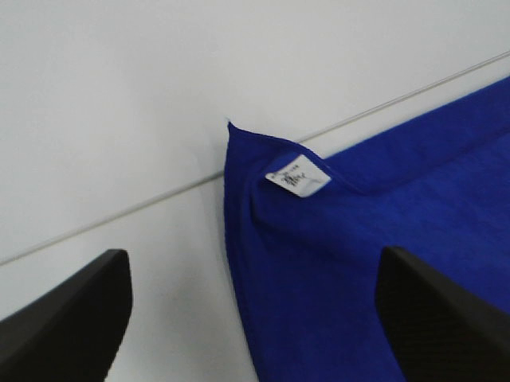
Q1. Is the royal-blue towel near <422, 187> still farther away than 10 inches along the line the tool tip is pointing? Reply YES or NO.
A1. NO

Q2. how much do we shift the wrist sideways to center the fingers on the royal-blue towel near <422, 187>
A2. Right by 4.5 inches

